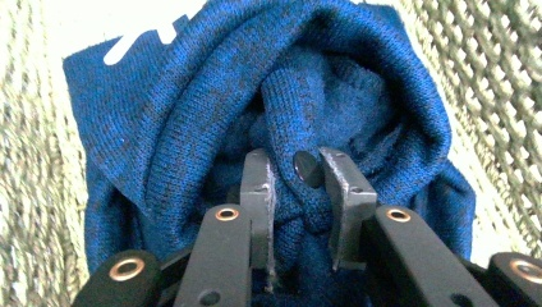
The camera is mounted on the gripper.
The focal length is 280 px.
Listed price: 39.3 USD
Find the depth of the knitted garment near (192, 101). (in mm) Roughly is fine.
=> about 90 mm
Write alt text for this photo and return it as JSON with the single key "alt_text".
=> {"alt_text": "Close view of a gripper holding a fold of crumpled blue knitwear over a light textured surface"}
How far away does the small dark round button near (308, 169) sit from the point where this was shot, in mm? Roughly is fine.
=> about 92 mm
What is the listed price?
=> The listed price is 39.3 USD.
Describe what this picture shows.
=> A dark two-fingered gripper pinches a fold of bunched blue knitted fabric that lies on a pale, woven-looking surface.
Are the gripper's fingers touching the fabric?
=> Yes, the gripper's fingers are pinching a fold of the fabric.
